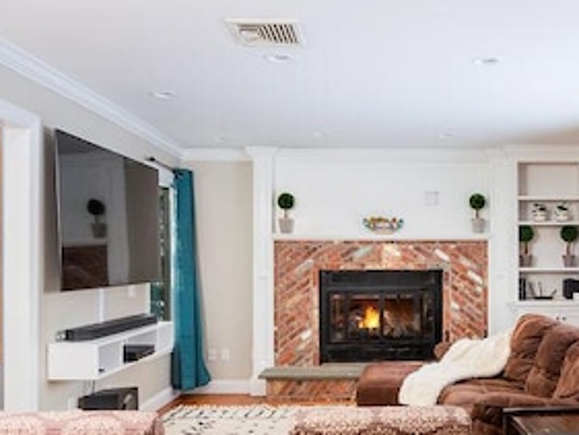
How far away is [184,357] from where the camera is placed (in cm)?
647

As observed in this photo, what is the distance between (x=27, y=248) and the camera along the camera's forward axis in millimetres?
4110

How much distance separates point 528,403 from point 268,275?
12.4 feet

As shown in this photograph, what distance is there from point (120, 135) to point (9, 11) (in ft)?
6.86

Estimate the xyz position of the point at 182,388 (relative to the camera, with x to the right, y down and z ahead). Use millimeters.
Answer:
(-1014, 1686, 6483)

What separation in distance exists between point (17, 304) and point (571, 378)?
10.5ft

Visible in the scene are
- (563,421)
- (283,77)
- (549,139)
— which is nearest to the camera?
(563,421)

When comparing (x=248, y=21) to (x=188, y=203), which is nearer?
(x=248, y=21)

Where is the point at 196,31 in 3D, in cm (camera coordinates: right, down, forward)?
(-43, -92, 344)

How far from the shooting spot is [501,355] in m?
4.44

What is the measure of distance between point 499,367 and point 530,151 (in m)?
2.56

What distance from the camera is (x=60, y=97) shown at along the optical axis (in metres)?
4.54

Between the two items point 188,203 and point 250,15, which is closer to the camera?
point 250,15

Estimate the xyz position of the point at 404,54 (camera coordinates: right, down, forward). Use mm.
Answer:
(649, -895, 3582)

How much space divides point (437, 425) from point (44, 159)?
3.23m

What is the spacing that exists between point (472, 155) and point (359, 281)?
172 centimetres

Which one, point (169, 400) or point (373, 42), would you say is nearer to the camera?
point (373, 42)

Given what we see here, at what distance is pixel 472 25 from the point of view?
311 centimetres

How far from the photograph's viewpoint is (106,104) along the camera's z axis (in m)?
4.99

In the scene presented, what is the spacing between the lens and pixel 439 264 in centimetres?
629

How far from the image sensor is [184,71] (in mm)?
4127

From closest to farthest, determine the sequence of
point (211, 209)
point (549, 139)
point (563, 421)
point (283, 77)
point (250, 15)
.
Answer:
point (563, 421) < point (250, 15) < point (283, 77) < point (549, 139) < point (211, 209)

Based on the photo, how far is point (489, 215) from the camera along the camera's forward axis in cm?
628
